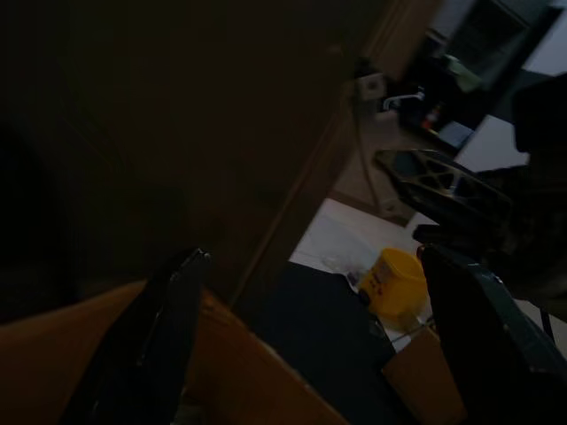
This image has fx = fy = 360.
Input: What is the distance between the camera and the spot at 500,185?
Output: 16.0 cm.
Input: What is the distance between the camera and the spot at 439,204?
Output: 15.8 cm.
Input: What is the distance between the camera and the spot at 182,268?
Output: 9.1 cm.
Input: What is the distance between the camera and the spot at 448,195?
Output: 15.3 cm.
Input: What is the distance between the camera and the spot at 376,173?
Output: 16.5 cm.
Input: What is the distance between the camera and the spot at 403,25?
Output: 43.7 cm.
